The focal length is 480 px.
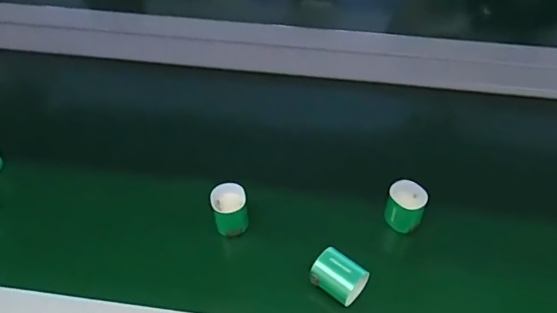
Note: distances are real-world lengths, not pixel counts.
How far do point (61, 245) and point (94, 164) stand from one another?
0.087 metres

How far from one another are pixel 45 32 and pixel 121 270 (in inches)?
12.93

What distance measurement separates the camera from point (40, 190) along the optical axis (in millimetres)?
488

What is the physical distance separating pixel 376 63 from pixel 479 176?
21.6cm

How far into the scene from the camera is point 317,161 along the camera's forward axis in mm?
642

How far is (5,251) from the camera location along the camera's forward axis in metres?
0.469

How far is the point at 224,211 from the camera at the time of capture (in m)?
0.396

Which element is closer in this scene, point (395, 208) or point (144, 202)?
point (395, 208)

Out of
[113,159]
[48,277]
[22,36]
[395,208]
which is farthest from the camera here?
[22,36]

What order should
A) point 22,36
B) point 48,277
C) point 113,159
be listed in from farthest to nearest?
1. point 22,36
2. point 113,159
3. point 48,277

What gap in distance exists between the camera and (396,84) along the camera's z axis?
2.125 ft

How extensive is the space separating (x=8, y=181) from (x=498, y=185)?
59.8 cm

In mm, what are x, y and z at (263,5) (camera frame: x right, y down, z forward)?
(-32, -315, 1014)

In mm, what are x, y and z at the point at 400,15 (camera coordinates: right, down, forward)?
(290, -335, 1136)

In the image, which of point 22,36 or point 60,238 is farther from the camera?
point 22,36

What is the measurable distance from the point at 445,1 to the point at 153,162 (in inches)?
33.36

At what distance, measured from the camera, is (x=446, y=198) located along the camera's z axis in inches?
26.56

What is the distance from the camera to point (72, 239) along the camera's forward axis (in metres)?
0.489

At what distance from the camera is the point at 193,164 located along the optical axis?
54.6cm

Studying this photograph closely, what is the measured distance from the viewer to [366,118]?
67.4cm

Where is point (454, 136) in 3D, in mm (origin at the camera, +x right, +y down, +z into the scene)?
(246, -29, 661)

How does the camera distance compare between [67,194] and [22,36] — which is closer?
[67,194]

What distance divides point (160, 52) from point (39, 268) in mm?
291
